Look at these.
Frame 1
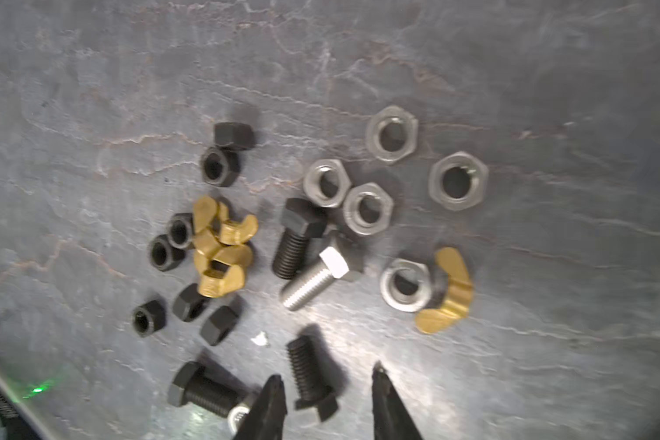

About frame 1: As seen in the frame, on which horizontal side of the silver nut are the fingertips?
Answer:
Left
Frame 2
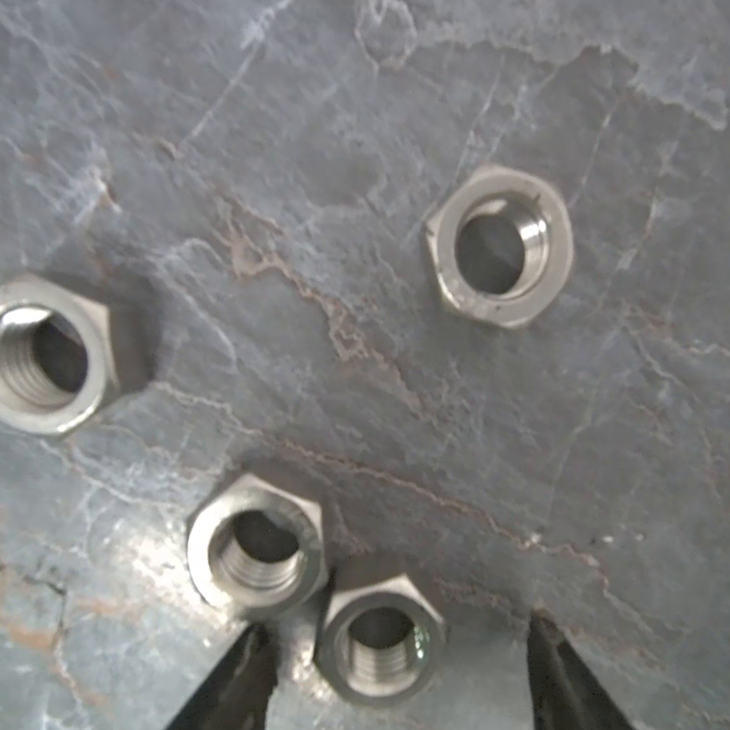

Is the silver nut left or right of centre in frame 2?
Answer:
Right
